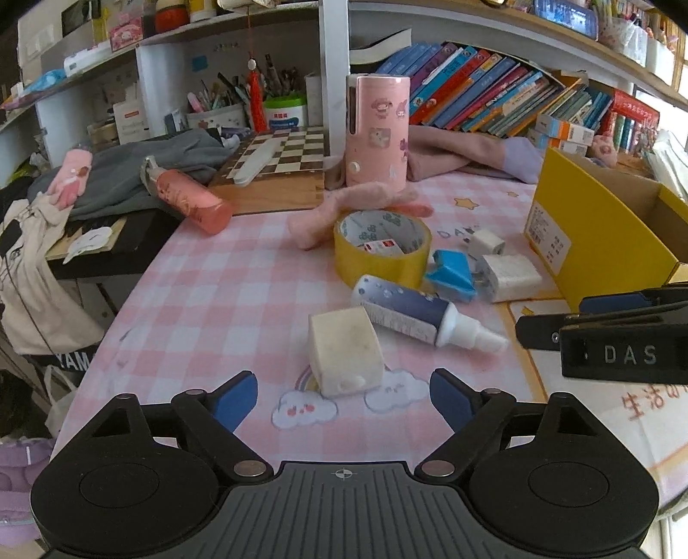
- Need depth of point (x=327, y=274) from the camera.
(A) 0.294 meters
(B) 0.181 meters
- A
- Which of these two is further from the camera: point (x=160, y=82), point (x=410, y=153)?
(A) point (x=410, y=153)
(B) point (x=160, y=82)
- B
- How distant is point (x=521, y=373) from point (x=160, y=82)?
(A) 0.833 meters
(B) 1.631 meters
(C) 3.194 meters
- A
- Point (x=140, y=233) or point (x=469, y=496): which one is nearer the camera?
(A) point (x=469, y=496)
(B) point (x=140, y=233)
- A
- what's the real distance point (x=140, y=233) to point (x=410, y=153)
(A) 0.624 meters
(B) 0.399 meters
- B
